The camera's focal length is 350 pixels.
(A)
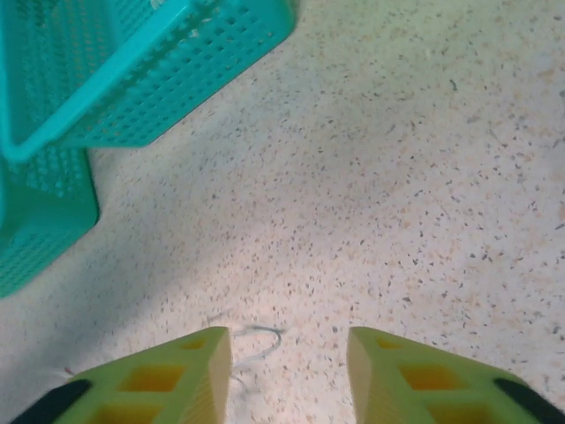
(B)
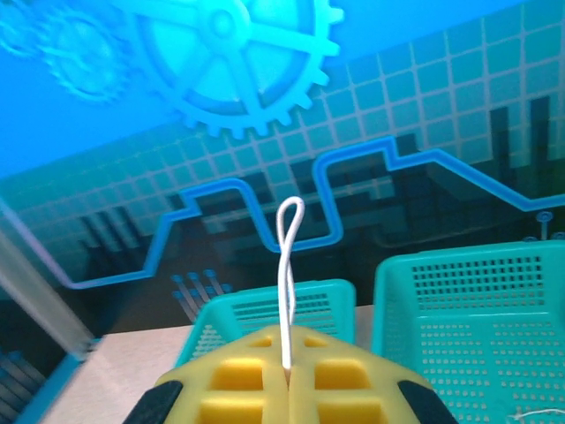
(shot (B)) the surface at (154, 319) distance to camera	74.2 centimeters.
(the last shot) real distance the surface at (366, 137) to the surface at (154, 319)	58.0 centimeters.
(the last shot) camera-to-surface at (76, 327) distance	79.4 centimeters.
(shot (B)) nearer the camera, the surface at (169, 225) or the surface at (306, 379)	The surface at (306, 379).
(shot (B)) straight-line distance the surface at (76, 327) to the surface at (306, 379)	90.6 centimeters.
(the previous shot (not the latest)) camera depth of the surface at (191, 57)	23.8 centimeters.
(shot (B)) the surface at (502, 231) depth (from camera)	49.7 centimeters.
